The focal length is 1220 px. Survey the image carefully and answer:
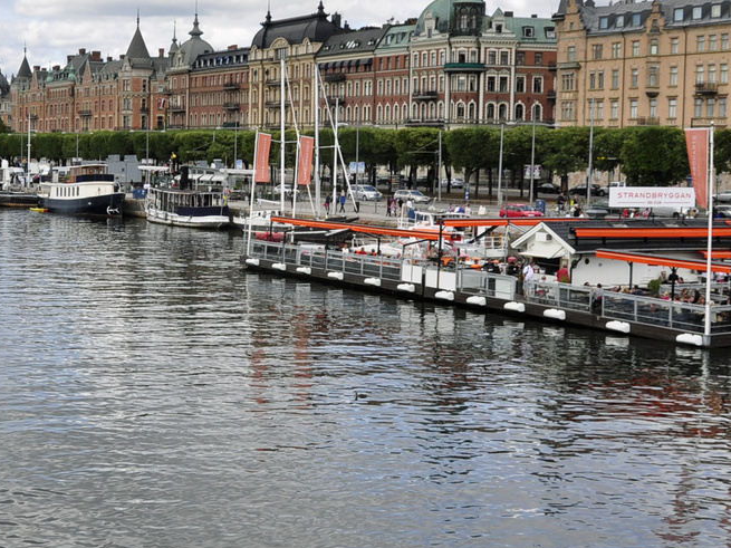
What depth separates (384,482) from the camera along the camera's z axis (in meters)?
31.8

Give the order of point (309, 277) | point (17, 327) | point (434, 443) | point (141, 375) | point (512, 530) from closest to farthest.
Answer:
point (512, 530) < point (434, 443) < point (141, 375) < point (17, 327) < point (309, 277)

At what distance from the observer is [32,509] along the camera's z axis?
27.7m

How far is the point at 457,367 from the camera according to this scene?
4973cm

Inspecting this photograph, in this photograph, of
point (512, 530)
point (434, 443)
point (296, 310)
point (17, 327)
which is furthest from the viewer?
point (296, 310)

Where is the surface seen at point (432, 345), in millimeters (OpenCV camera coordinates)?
(2866, 3203, 55329)

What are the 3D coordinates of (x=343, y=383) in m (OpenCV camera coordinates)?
(-0.89, 4.08, 45.58)

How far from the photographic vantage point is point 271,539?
26664 mm

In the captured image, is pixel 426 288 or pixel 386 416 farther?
pixel 426 288

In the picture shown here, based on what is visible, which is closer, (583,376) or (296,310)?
(583,376)

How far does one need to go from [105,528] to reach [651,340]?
36426 millimetres

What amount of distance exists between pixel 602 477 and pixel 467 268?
37981 mm

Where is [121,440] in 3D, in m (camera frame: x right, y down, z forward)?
(-7.08, 4.83, 34.64)

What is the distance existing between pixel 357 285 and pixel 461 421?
36889mm

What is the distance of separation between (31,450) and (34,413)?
4.69m

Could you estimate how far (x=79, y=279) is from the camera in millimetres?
75702

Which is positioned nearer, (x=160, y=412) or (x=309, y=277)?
(x=160, y=412)

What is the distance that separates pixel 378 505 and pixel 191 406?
11.8 meters

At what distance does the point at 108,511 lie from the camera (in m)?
27.8

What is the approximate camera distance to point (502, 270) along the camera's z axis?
70.8 meters

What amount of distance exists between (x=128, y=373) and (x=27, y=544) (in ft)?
64.9

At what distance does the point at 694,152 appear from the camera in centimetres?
6329

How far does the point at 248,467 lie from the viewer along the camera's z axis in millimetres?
32577
